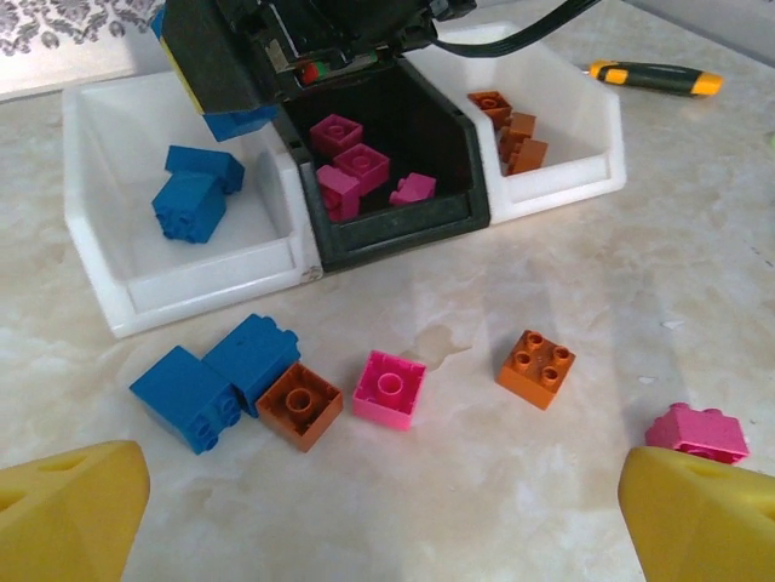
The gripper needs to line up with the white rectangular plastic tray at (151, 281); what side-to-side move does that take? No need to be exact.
126mm to the left
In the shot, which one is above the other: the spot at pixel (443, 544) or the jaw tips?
the jaw tips
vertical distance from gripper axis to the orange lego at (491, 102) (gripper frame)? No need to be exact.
39mm up
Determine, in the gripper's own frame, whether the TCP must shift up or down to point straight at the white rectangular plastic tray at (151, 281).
down
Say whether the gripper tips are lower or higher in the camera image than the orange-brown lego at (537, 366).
lower
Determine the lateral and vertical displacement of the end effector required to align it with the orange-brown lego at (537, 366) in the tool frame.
85mm to the right, 79mm down
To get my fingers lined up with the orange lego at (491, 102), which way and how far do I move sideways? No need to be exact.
99mm to the right
